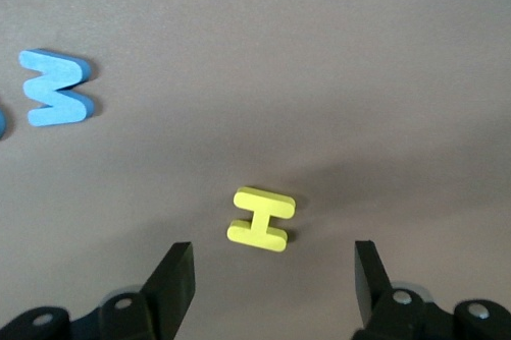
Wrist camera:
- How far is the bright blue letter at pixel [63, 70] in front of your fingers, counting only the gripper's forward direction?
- For the fingertips to be even with the bright blue letter at pixel [63, 70], the arm must advance 35 mm.
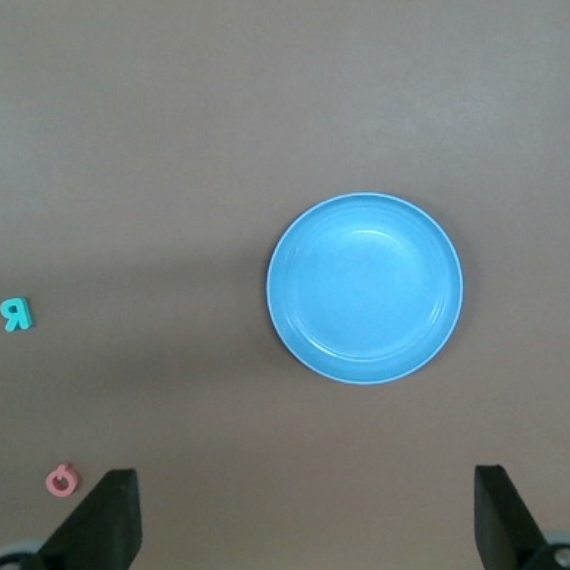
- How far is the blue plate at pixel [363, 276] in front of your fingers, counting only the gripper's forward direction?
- For the fingertips to be even with the blue plate at pixel [363, 276], the arm must advance 429 mm.
